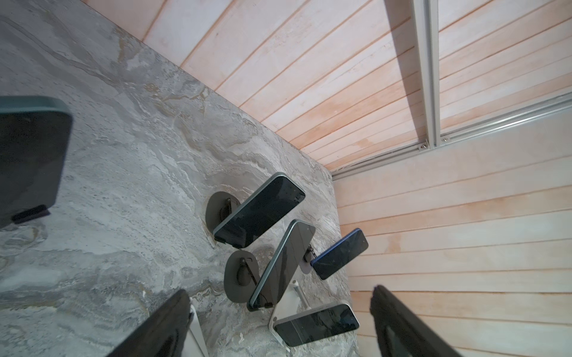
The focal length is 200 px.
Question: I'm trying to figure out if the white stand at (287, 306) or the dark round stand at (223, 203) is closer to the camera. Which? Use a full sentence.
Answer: Of the dark round stand at (223, 203) and the white stand at (287, 306), the one nearer the lens is the dark round stand.

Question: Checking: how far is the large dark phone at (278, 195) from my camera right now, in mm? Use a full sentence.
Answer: The large dark phone at (278, 195) lies at roughly 293 millimeters from the camera.

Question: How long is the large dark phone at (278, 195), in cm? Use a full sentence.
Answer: At its longest, the large dark phone at (278, 195) measures roughly 14.3 centimeters.

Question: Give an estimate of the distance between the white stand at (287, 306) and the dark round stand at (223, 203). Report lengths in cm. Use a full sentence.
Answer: As the crow flies, the white stand at (287, 306) to the dark round stand at (223, 203) is 26.1 centimeters.

